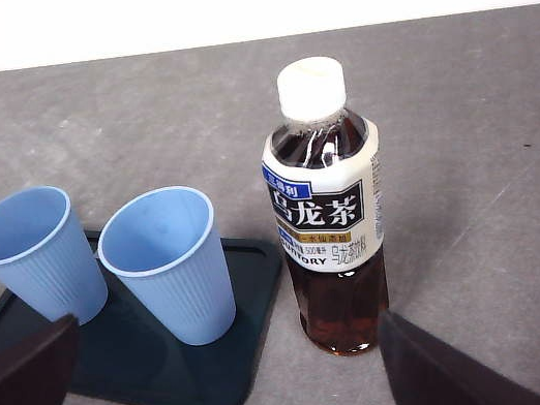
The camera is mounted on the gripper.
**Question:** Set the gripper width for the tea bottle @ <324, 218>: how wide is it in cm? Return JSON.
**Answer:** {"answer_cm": 5.5}

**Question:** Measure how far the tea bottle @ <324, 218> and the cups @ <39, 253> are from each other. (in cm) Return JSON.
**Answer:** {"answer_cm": 21.4}

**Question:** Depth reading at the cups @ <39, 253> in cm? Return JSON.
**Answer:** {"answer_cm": 34.0}

